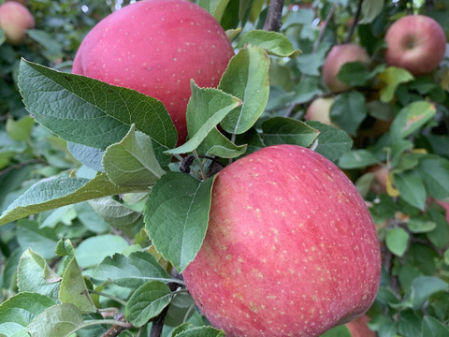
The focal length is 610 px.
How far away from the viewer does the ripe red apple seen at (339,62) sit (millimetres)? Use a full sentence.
The ripe red apple seen at (339,62) has a depth from the camera of 876 mm.
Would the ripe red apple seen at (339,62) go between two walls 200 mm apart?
yes
